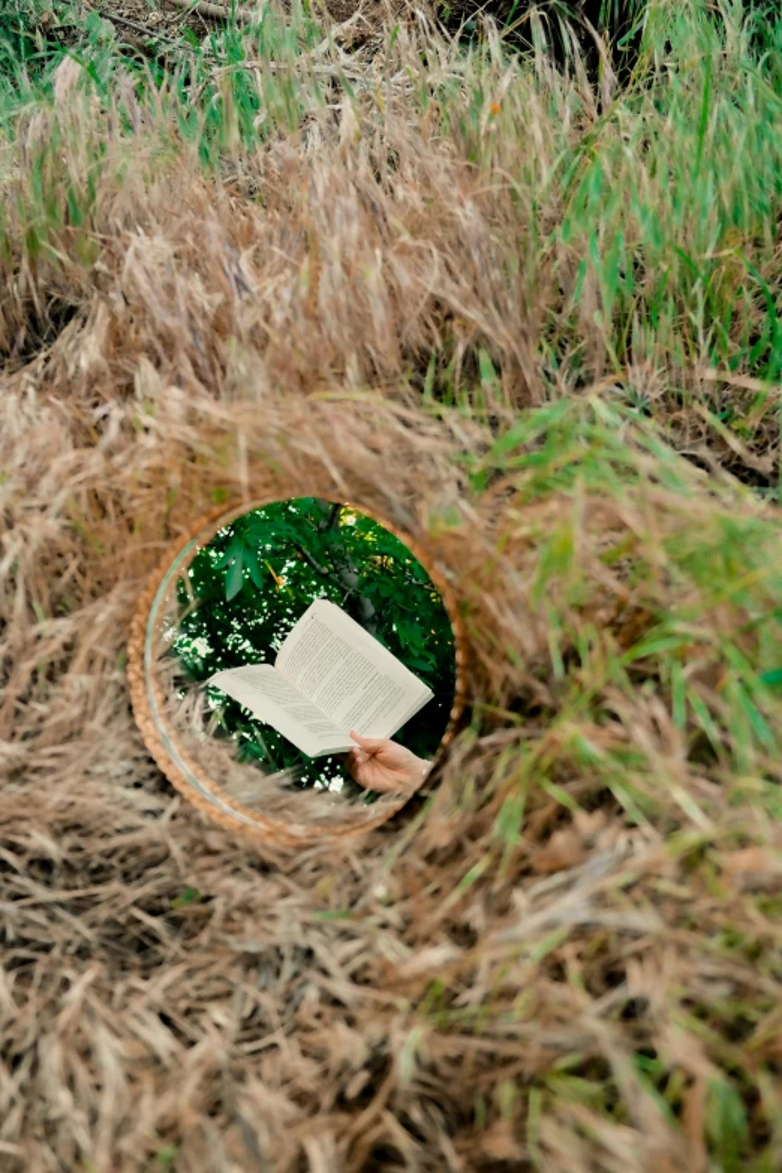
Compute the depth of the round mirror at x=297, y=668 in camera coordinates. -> Around 1471 mm.
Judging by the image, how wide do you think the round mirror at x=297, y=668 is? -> About 310 mm across.
